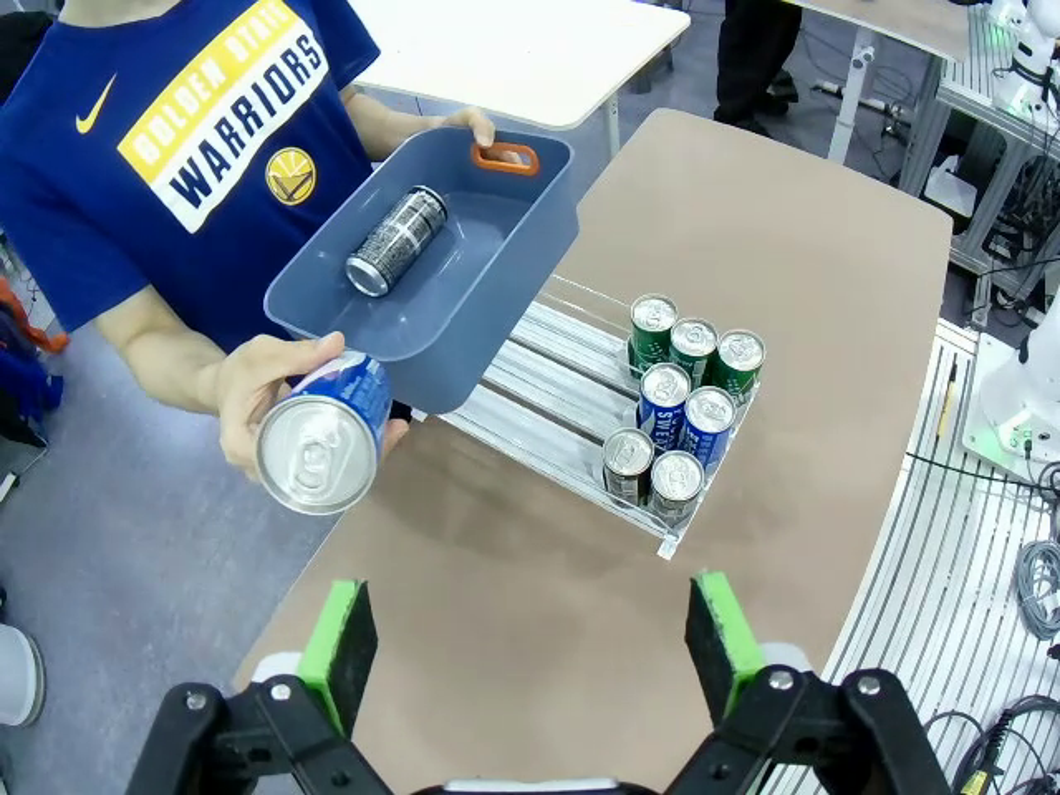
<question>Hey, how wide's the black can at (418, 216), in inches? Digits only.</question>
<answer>2.0</answer>
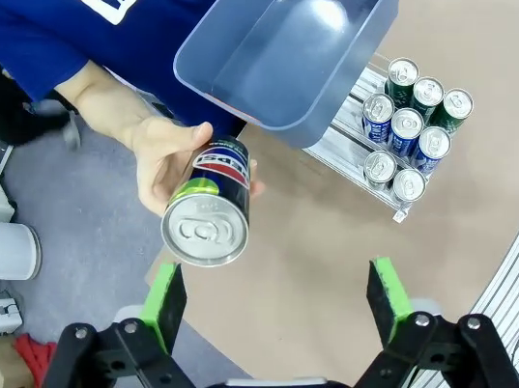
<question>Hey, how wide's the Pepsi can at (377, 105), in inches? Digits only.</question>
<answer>1.8</answer>
